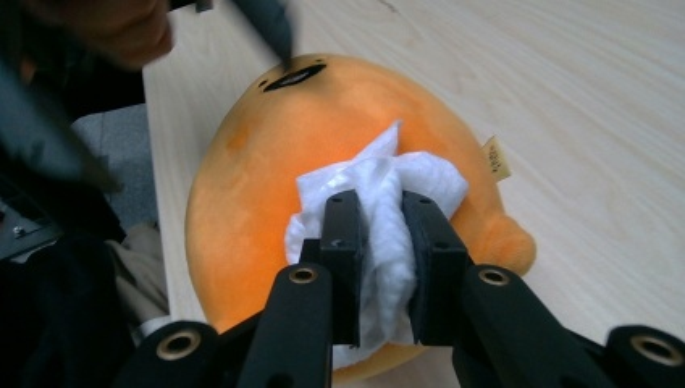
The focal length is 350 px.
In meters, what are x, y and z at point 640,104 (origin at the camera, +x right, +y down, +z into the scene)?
(0.199, -0.060, 0.233)

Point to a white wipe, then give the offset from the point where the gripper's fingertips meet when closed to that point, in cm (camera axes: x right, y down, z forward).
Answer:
(380, 189), offset (0.1, -0.8, -2.4)

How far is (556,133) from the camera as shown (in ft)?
0.750

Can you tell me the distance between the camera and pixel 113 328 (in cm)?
25.4

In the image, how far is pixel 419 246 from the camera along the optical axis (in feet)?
0.248

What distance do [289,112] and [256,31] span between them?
0.029m

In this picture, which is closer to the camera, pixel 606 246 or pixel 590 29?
pixel 606 246

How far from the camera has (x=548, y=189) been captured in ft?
0.668

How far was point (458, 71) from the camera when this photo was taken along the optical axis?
0.284m

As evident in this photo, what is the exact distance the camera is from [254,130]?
12.4 cm

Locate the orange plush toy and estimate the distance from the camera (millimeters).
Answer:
[275, 154], 120 millimeters

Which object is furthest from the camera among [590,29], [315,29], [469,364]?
[315,29]

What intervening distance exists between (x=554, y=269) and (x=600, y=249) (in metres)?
0.027

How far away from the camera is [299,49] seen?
343 millimetres

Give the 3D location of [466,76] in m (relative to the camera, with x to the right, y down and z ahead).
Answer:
(0.099, -0.093, 0.278)

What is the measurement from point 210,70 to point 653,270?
368 millimetres

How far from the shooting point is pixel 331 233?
7.3cm

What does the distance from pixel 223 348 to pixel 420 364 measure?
0.124m

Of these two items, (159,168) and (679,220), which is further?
(159,168)
